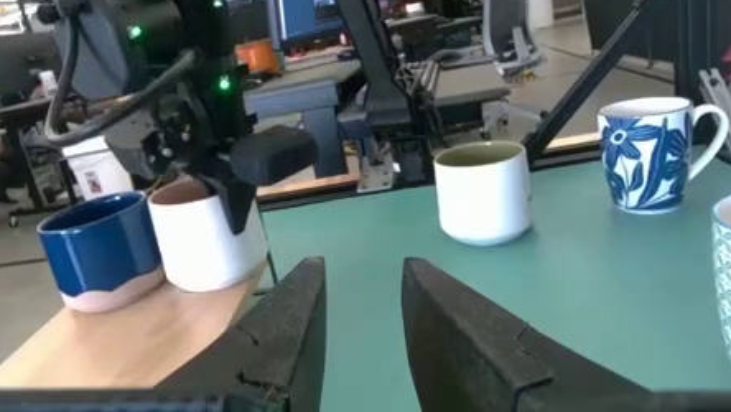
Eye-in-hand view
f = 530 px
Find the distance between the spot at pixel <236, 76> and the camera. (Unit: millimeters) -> About 397 mm from the camera.
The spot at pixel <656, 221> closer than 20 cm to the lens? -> Nope.
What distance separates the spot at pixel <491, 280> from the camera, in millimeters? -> 503 mm from the camera.
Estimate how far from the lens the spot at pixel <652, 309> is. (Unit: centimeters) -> About 42.6 cm.
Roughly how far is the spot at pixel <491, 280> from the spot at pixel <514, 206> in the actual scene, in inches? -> About 4.0 in apart.
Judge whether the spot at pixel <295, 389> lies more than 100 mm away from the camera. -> Nope.
